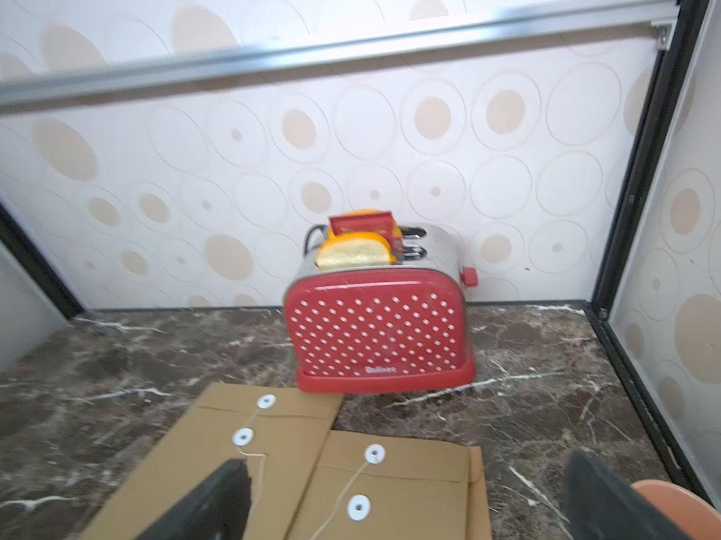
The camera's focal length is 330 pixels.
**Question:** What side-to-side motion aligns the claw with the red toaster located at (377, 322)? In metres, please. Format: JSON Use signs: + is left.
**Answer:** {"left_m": 0.045}

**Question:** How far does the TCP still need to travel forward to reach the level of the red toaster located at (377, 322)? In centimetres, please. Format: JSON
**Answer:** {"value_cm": 30.1}

